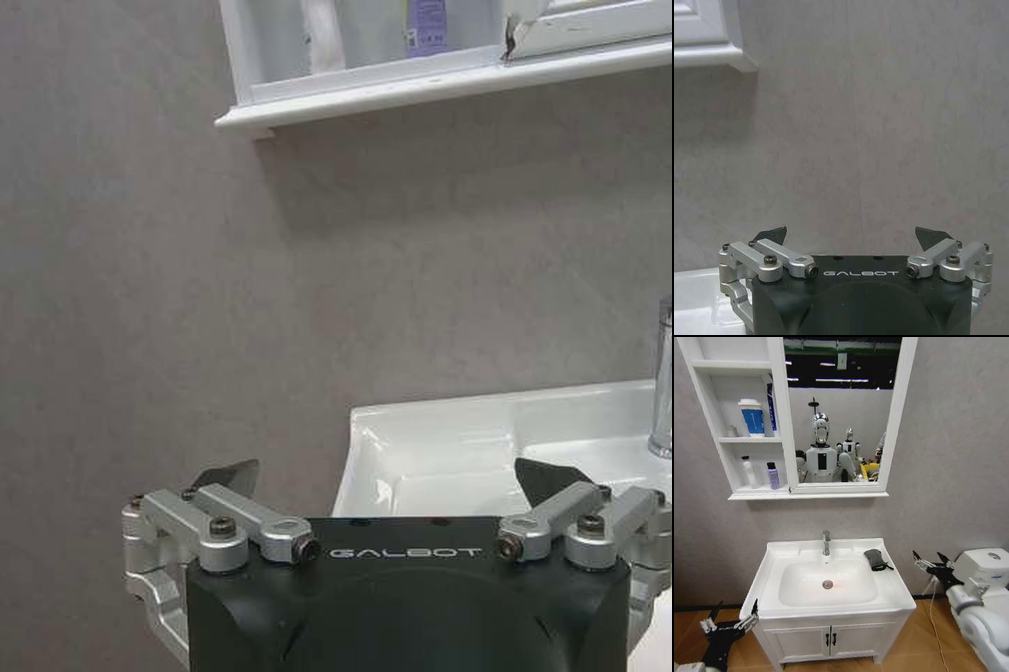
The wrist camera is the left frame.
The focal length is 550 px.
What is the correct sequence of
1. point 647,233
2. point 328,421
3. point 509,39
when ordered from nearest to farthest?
point 509,39 → point 647,233 → point 328,421

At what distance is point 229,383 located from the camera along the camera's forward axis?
2.565ft

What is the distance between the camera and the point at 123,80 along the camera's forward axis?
0.691 metres

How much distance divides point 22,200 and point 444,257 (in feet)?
1.850

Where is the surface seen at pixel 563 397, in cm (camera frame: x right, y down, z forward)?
(29.1, 7.8, 69.3)

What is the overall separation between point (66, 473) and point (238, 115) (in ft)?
2.028

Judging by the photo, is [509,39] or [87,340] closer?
[509,39]

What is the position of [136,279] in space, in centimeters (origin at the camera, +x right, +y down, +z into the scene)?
(-27.0, -7.7, 75.9)

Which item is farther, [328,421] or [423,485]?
[328,421]

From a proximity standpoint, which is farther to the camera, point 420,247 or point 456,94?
point 420,247

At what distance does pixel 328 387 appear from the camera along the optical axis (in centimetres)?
76.2

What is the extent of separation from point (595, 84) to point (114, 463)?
0.825 meters

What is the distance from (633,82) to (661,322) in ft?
0.899

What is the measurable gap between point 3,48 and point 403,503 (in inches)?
29.32

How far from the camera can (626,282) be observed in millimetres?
667

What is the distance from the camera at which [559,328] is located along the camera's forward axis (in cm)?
69.4

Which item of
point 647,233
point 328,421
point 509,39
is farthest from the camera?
point 328,421

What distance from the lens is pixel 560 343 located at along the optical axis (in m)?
0.699

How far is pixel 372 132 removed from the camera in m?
0.663

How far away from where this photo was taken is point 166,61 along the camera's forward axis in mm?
679

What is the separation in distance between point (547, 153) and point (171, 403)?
600 mm

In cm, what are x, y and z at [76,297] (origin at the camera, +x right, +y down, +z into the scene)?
(-36.0, -5.3, 77.9)

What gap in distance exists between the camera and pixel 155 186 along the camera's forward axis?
2.368 feet
